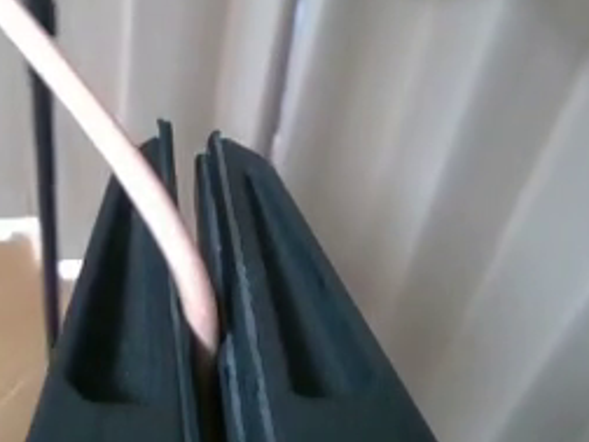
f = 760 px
- From the camera's viewpoint, is pixel 382,143 closer in than pixel 548,57? True or false?
- False
- Please compute the straight-line distance between pixel 445,274 and pixel 466,47.
- 28.1 centimetres
- Pixel 452,19 and pixel 473,335: which one is nearer to the camera?
- Pixel 452,19
- Does pixel 466,47 lie farther from the camera than pixel 445,274? True or false?
- False
- Tell me how far into the scene pixel 496,61 sits, measured from the camera.
- 65.7 centimetres
